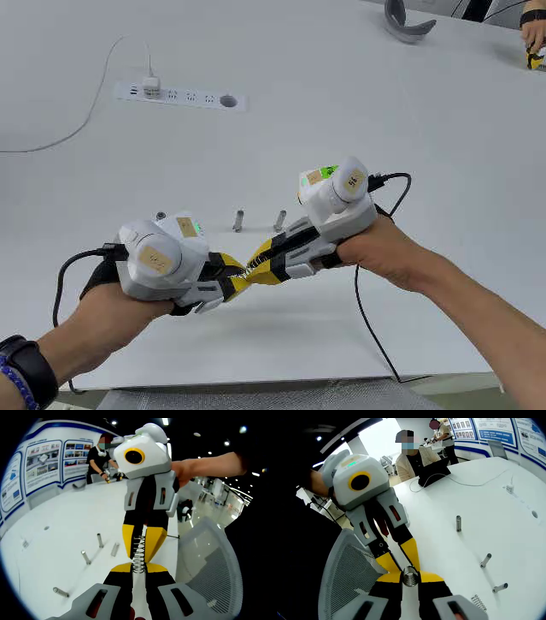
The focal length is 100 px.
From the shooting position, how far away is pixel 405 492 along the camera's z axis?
59.9 cm

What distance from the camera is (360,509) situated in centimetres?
13.6

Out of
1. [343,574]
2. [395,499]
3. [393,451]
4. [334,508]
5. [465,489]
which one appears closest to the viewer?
[395,499]

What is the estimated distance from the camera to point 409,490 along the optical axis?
1.954 ft

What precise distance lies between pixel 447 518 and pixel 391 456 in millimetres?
4116

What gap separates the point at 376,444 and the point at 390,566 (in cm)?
465.8

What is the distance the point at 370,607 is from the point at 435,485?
0.57 metres

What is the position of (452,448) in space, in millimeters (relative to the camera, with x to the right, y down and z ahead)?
(933, -1613, 1785)

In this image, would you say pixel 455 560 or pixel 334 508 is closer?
pixel 455 560

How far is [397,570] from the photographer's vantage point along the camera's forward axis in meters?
0.11

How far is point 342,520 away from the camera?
280.8 cm

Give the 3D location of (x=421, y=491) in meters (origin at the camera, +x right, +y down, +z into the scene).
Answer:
(0.053, -0.150, 0.540)

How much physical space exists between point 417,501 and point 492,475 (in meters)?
0.49

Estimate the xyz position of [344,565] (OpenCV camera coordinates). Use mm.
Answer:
(-184, 125, 215)

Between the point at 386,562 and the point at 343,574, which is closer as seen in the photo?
the point at 386,562

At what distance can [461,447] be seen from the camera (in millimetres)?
2441

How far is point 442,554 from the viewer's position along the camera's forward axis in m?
0.25

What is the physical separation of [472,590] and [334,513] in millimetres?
3840

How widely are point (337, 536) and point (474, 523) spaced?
0.42m

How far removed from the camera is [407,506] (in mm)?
480

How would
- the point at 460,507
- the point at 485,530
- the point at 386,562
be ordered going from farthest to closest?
1. the point at 460,507
2. the point at 485,530
3. the point at 386,562

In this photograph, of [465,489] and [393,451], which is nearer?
[465,489]

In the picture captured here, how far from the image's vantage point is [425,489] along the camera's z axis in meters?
0.54
